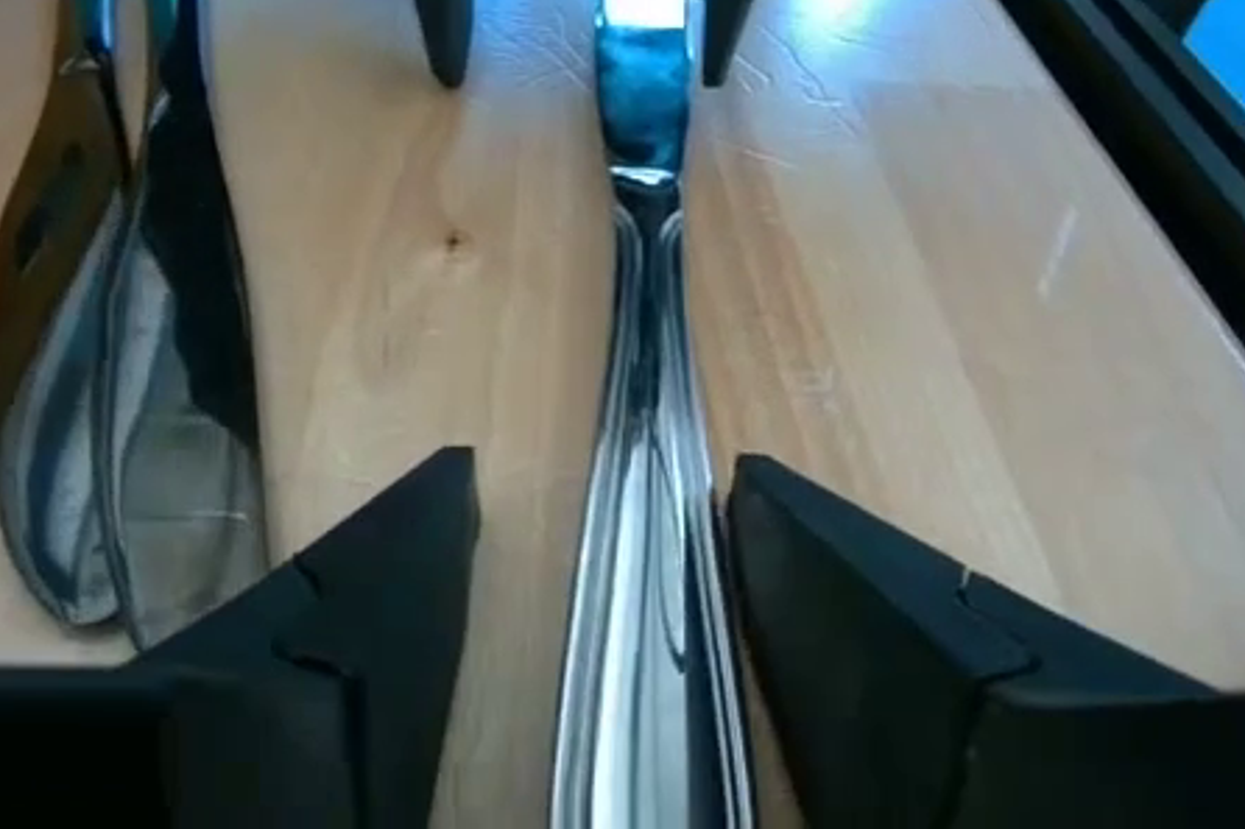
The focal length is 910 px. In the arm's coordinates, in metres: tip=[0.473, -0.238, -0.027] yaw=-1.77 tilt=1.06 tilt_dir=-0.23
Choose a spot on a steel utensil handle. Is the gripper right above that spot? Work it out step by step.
Steel utensil handle: at (632, 327)
Going straight down, the gripper lands at: (595, 498)
Gap right in the picture ~ 0.008 m
Gap up in the picture ~ 0.028 m
Picture right, in the arm's axes = (cos(yaw), sin(yaw)) = (cos(-1.77), sin(-1.77)) = (-0.198, -0.980)
Picture up, in the arm's axes = (-sin(yaw), cos(yaw)) = (0.980, -0.198)
Move = gap right * picture right + gap up * picture up = 0.008 * (-0.198, -0.980) + 0.028 * (0.980, -0.198) = (0.026, -0.013) m
Target = tip + move = (0.473, -0.238) + (0.026, -0.013) = (0.499, -0.251) m
Length of the move = sqrt(0.026**2 + (-0.013)**2) = 0.029 m
Lined up (within 0.02 m)? 0.029 >= 0.02, so no
